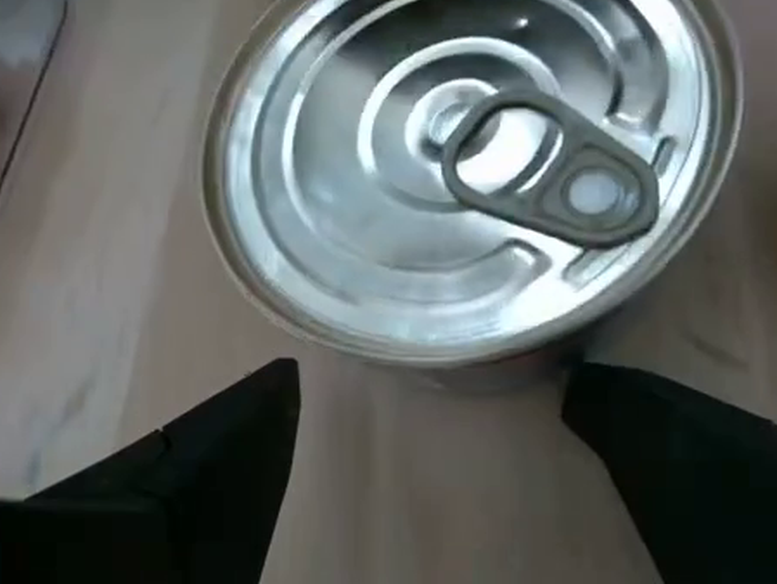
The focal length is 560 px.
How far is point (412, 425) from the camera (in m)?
0.113
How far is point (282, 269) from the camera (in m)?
0.097
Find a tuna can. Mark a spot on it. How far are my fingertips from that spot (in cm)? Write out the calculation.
Where the fingertips would meet: at (445, 376), depth ≈ 11.0 cm
Tuna can: at (476, 118), depth ≈ 10.0 cm
Forward = object depth - fingertip depth = 10.0 - 11.0 = -1.0 cm
Right of the fingertips ≈ 0.5 cm
Down from the fingertips ≈ -4.7 cm
Total distance = √(forward² + right² + down²) = √((-1.0)² + 0.5² + (-4.7)²) = 4.8 cm
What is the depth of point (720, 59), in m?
0.087
